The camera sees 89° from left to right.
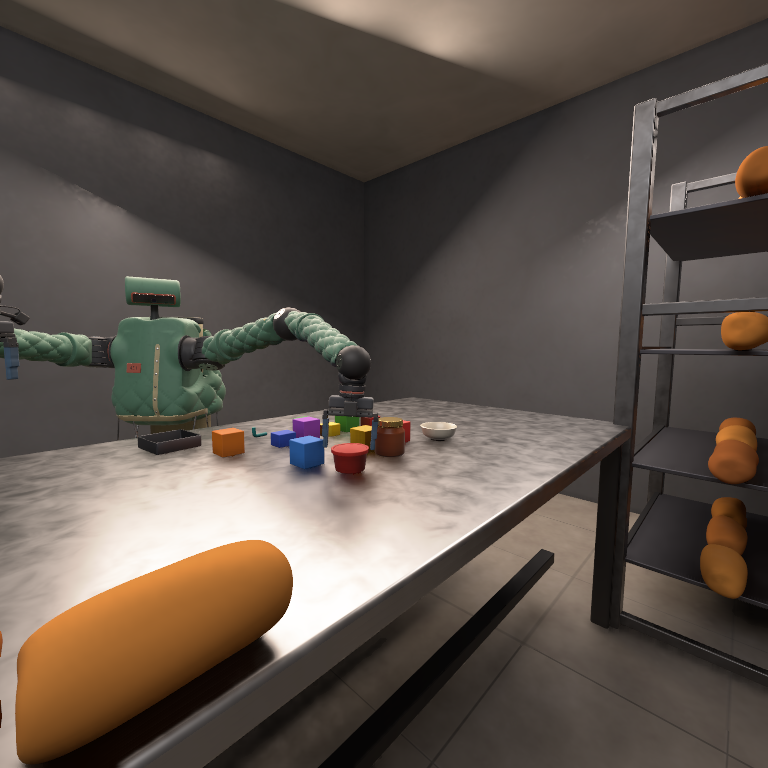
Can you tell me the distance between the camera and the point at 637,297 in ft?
4.78

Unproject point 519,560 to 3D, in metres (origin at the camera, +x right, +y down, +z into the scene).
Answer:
(0.736, 0.959, 2.095)

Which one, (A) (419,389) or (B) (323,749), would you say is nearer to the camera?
(B) (323,749)

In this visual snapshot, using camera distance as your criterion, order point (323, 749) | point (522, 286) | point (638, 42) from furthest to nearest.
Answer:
point (522, 286), point (638, 42), point (323, 749)

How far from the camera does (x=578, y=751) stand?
110.9 cm

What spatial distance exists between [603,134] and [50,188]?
3.64 meters

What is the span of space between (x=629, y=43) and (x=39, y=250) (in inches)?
148.71

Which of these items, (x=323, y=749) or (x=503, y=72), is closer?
(x=323, y=749)

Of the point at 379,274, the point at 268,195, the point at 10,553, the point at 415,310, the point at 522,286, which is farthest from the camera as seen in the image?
the point at 379,274

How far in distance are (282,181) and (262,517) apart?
3.61 metres

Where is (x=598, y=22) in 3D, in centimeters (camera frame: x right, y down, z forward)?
(119.1, -200.8, 214.1)

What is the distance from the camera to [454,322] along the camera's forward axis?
141.68 inches

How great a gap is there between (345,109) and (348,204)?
1.20 meters

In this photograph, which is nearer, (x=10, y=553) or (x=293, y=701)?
(x=10, y=553)

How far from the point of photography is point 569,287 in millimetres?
2892

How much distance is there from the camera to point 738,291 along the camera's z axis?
2.26 meters

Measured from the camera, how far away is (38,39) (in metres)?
2.29

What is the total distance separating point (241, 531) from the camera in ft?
2.10

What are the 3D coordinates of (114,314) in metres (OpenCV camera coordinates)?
(-1.875, -0.483, 2.682)

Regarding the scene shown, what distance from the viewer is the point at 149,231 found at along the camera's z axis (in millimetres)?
2799

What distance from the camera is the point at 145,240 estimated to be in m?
2.79

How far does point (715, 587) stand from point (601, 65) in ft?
9.77

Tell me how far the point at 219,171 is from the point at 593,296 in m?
3.07
